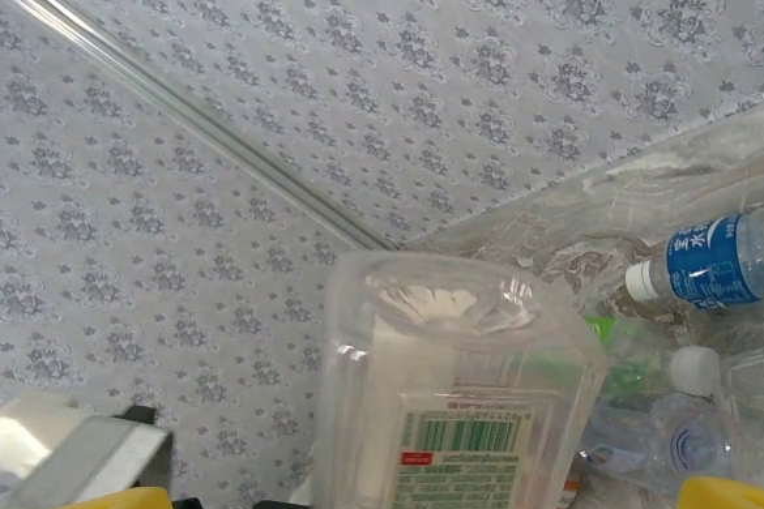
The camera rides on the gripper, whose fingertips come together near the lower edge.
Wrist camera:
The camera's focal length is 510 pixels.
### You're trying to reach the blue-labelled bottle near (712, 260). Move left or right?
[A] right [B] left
A

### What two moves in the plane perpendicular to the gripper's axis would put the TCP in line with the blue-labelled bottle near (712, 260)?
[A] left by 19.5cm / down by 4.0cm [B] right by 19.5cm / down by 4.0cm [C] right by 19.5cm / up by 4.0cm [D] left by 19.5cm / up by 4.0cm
B

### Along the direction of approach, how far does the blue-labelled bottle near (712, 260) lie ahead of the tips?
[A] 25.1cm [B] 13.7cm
A

